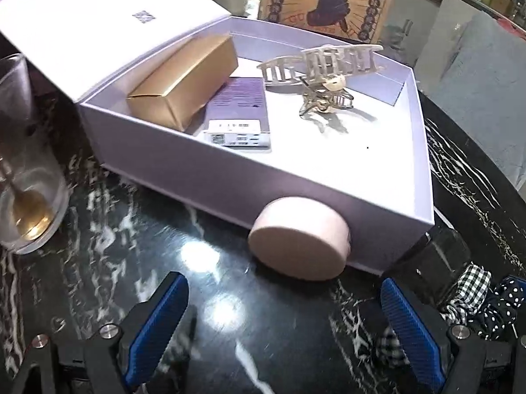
Does the width of the pink round case at column 299, row 238 exceed 70 mm?
a) Yes
b) No
=> b
quick one: does the pink round case at column 299, row 238 move right or left to get to the lilac box at column 196, row 163?
a) right
b) left
=> b
Vertically in the image, from the pink round case at column 299, row 238 to the lilac box at column 196, row 163: up or down?
a) up
b) down
=> a
